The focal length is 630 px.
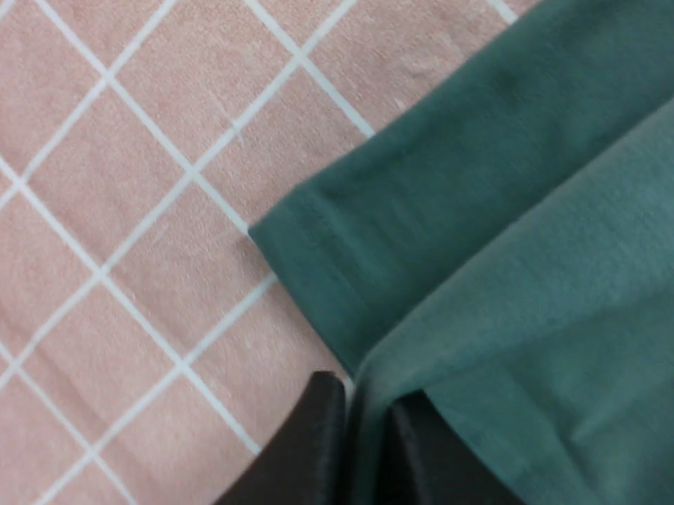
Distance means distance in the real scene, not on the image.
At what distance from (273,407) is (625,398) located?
0.10 m

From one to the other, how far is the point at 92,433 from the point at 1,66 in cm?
12.5

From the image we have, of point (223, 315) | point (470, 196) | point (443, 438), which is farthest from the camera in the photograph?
point (223, 315)

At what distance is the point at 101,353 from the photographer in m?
0.21

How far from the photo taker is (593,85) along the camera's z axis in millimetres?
158

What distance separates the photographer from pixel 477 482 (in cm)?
7.9

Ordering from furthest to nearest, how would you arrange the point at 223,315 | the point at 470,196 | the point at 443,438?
the point at 223,315 > the point at 470,196 > the point at 443,438

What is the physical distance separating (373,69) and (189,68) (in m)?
0.06

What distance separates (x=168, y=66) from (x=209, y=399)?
105 mm

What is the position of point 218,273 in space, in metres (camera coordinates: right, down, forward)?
(-0.037, 0.007, 0.199)

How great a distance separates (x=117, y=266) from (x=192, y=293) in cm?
2.7

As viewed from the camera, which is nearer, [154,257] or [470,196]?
[470,196]

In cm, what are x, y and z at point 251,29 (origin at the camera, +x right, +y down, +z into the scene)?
(-2.5, -6.5, 18.8)

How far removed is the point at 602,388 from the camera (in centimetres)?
16.8

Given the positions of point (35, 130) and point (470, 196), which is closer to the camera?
point (470, 196)

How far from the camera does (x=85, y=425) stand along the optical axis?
21.8cm

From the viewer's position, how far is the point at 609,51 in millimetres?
156

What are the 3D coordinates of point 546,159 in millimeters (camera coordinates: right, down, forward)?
(54, -24, 163)

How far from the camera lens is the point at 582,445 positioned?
17.3 centimetres

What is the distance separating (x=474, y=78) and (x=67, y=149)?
13.0cm

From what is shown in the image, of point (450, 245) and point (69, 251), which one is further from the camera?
point (69, 251)

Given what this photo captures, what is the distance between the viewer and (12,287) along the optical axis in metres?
0.22

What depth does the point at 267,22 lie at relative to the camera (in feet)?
0.61
